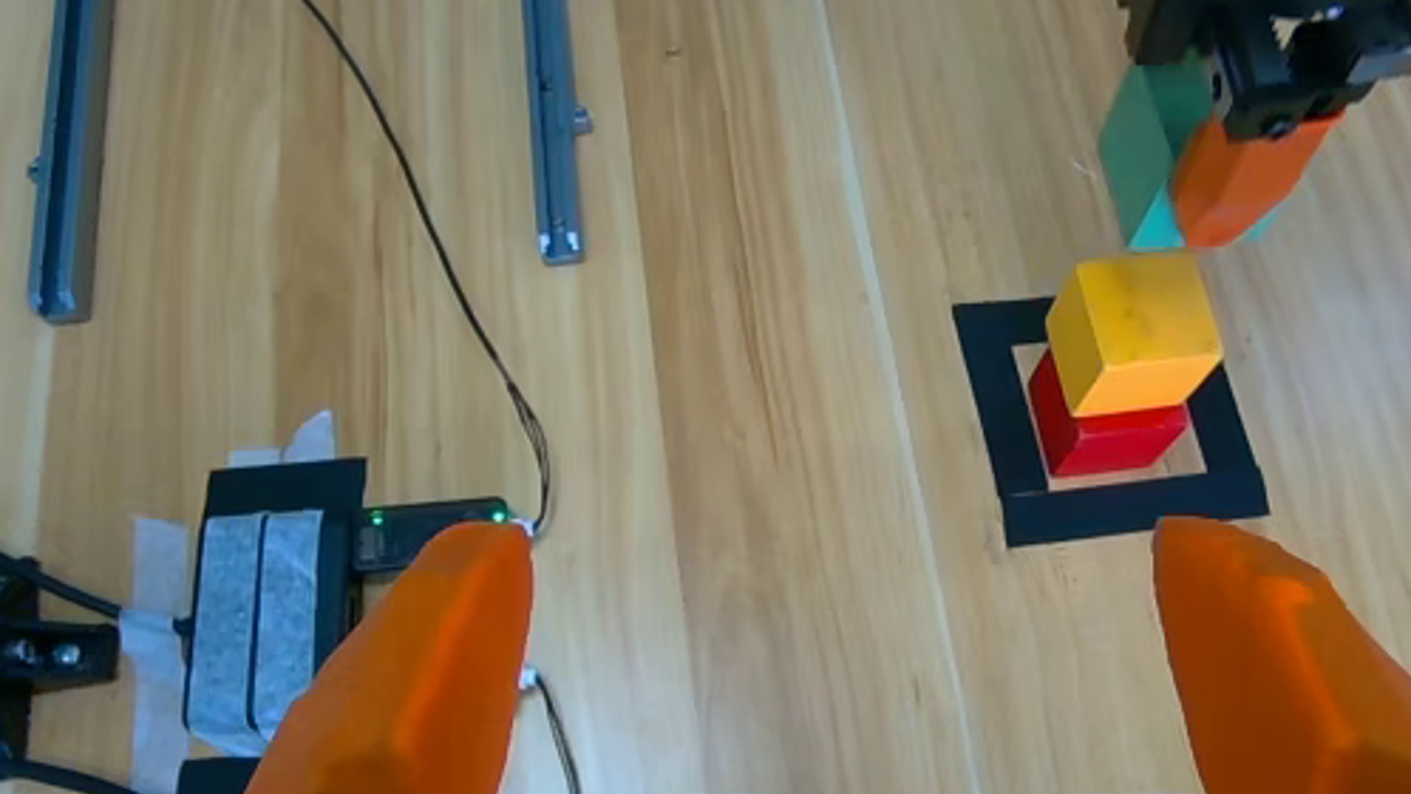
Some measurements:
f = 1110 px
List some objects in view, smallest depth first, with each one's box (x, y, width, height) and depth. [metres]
- yellow block: [1048, 252, 176, 165]; 0.350 m
- red block: [1028, 349, 159, 130]; 0.393 m
- black square frame: [952, 298, 317, 249]; 0.420 m

